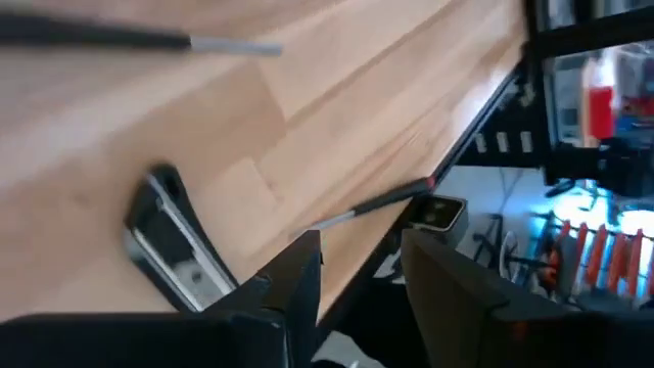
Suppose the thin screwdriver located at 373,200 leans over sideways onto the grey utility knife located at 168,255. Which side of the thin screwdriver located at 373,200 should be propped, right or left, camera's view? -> left
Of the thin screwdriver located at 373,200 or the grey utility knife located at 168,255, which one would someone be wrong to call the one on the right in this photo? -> the grey utility knife
